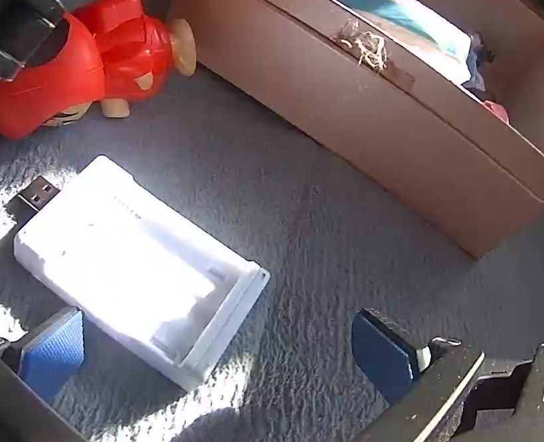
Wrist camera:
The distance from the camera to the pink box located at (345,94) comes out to 0.21 metres.
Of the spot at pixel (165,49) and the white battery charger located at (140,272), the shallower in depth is the white battery charger located at (140,272).
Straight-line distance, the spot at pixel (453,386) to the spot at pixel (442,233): 0.17 metres.
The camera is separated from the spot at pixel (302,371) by 0.17 metres.
